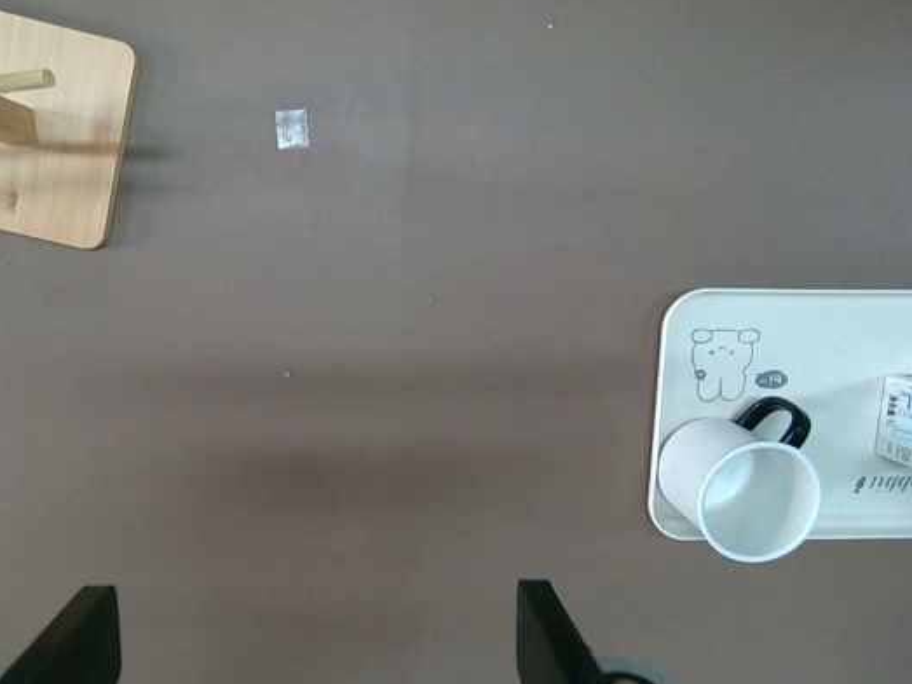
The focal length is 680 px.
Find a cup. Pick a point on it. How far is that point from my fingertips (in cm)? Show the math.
Where the fingertips would meet: at (322, 598), depth ≈ 16.4 cm
Cup: at (748, 487), depth ≈ 57.1 cm
Ahead = object depth − fingertip depth = 57.1 − 16.4 = 40.7 cm
Right of the fingertips ≈ 33.7 cm
Down from the fingertips ≈ 6.1 cm
Total distance = √(ahead² + right² + down²) = √(40.7² + 33.7² + 6.1²) = 53.2 cm
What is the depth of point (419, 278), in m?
0.553
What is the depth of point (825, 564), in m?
0.606
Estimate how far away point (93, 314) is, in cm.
54.9
